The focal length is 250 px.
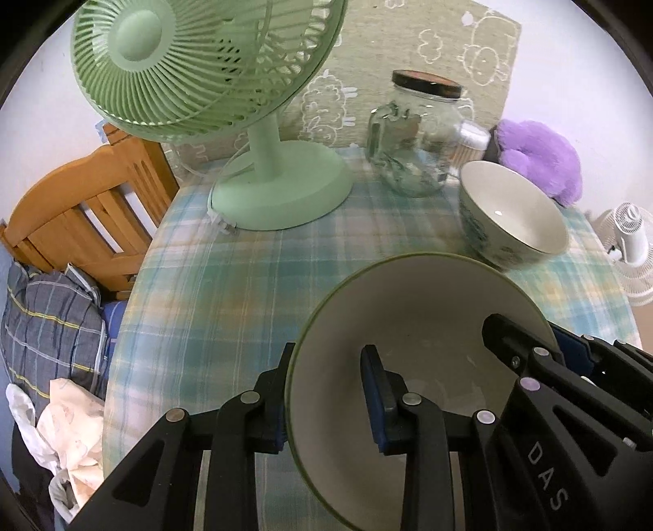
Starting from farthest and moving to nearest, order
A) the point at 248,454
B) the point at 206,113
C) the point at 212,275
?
the point at 212,275
the point at 206,113
the point at 248,454

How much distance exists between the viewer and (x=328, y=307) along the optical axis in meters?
0.093

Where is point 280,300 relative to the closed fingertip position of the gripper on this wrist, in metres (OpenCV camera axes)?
(-0.039, -0.022, 0.067)

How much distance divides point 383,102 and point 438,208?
0.177 metres

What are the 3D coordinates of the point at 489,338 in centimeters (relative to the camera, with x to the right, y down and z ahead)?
(8.2, 2.7, 10.8)

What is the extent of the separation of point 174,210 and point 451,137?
1.097 feet

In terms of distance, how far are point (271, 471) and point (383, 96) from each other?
42.2 cm

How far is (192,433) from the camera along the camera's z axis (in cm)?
6.0

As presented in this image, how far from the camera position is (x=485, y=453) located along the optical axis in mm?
40

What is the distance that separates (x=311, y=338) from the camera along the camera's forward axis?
0.087 meters

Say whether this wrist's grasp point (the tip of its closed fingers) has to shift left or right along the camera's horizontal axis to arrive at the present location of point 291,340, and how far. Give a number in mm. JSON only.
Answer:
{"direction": "left", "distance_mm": 27}

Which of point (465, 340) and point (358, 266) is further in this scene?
point (358, 266)

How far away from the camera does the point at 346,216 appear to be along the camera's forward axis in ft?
0.817

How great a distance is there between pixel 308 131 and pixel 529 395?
38.0cm

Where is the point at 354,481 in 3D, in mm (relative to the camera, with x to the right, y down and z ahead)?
(10, 79, 78)

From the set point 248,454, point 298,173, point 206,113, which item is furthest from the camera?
point 298,173

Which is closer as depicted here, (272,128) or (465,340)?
(465,340)

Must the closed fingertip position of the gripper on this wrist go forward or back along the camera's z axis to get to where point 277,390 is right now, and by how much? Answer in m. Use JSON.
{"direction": "back", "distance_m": 0.051}

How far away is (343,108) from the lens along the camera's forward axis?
0.289 metres

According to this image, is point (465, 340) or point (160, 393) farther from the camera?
point (160, 393)

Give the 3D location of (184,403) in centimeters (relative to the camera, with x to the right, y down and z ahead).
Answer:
(-10.8, 8.9, 14.9)

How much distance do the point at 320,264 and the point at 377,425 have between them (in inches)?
6.32

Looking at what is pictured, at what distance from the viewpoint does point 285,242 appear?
0.759 feet

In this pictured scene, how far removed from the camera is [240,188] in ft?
0.822

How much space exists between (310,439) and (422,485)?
44mm

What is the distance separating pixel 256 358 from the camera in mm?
172

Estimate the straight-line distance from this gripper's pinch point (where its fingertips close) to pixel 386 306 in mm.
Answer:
40
